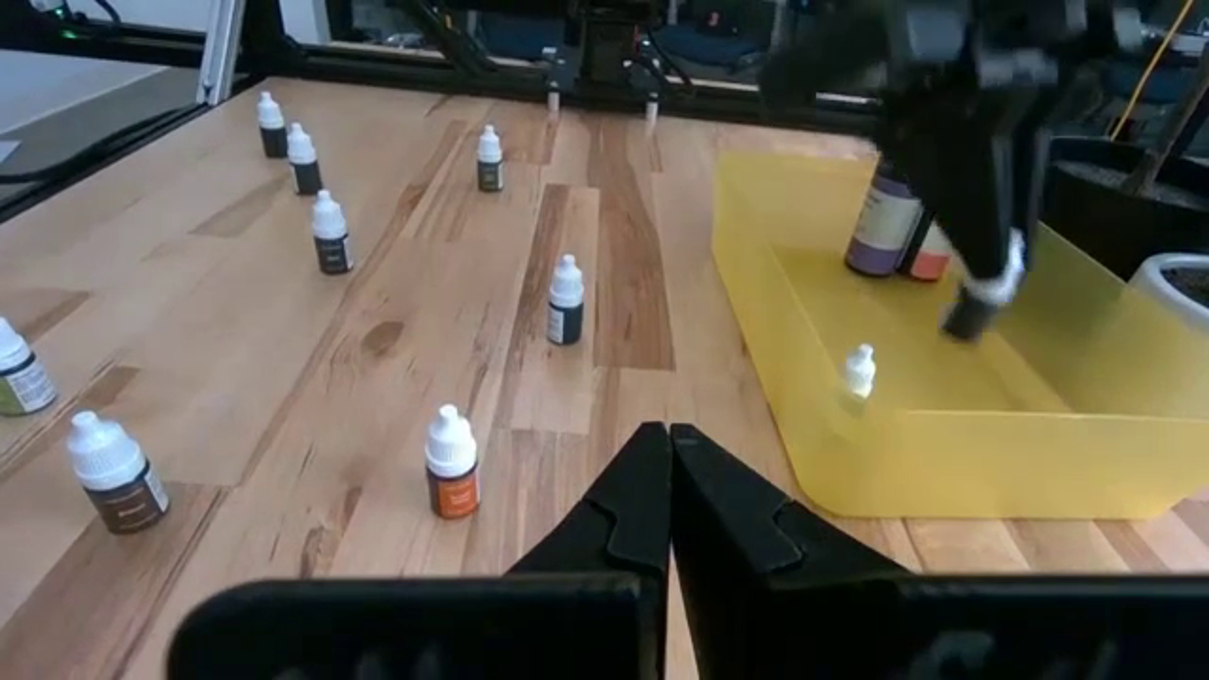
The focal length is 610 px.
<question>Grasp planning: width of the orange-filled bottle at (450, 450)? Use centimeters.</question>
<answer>1.8</answer>
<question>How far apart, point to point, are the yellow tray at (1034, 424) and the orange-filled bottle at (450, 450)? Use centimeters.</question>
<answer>21.6</answer>
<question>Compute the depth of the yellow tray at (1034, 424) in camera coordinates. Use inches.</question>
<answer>8.8</answer>
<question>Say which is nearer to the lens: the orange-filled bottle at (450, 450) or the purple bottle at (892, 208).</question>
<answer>orange-filled bottle</answer>
